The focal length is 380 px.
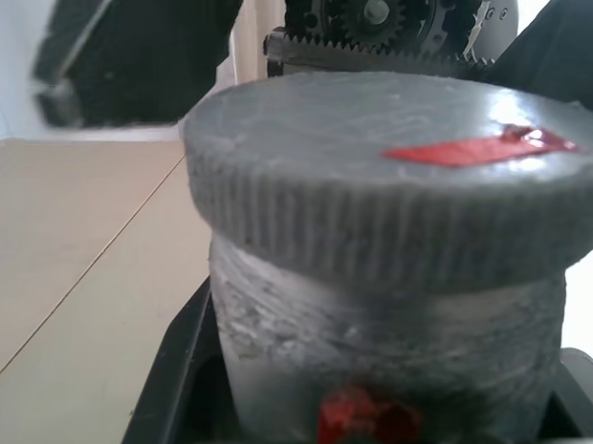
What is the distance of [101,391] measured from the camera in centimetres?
26.5

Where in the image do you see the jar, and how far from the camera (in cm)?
[386, 357], 5.5 cm

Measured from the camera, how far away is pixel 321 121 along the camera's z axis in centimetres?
6.2

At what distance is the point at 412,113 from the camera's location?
0.07 metres

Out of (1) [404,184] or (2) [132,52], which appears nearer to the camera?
(1) [404,184]

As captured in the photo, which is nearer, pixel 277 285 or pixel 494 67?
pixel 277 285

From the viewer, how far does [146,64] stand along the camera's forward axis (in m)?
0.08

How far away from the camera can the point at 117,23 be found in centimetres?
6.5

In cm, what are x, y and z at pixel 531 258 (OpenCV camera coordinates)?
(3.2, 0.5, 5.0)

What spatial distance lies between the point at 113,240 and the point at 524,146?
18.23 inches

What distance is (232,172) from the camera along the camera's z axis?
52 mm

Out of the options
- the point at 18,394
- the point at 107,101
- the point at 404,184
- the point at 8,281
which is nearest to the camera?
the point at 404,184

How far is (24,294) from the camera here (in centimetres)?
36.1

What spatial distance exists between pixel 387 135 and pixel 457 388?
0.04 meters

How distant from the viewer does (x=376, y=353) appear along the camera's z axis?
0.181ft

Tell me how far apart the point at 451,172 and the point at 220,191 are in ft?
0.10

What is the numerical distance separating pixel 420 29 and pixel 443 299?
87 millimetres

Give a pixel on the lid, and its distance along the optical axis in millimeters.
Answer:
(396, 177), 47 millimeters

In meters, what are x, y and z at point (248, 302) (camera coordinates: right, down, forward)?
(-0.008, 0.013, 0.061)
